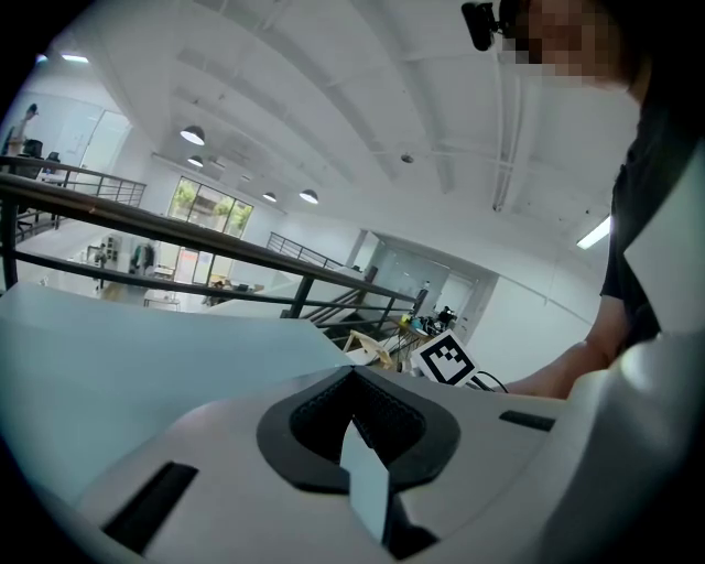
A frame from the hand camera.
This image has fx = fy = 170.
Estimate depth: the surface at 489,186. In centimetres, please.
252

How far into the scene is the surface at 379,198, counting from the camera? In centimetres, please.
448

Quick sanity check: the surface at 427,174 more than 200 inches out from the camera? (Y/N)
N

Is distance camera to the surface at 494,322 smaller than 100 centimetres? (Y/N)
N

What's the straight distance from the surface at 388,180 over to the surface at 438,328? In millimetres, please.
4036

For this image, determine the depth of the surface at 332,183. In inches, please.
206

